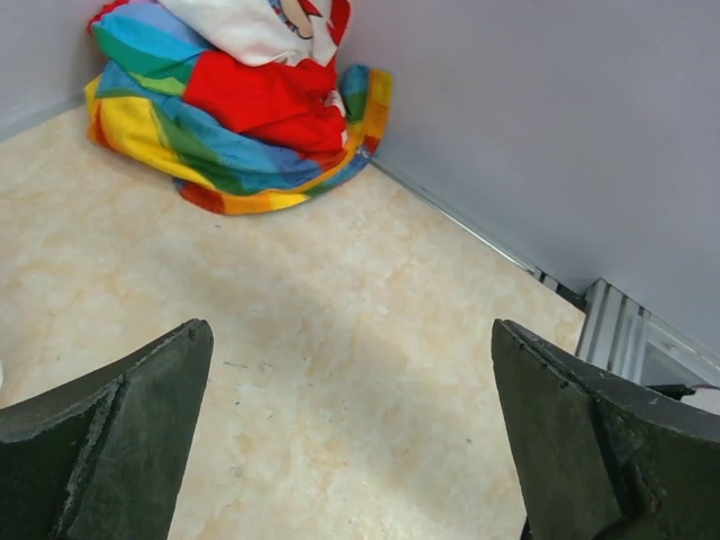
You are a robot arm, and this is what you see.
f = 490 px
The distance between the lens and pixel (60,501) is 7.2 centimeters.
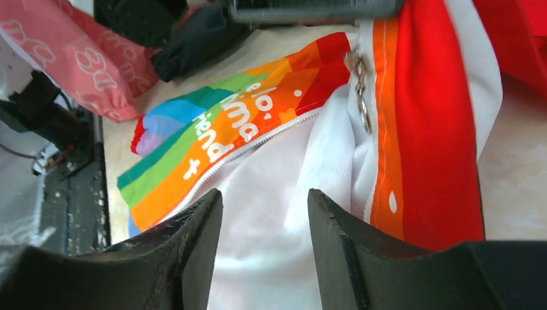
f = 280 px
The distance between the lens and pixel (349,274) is 7.6 centimeters.
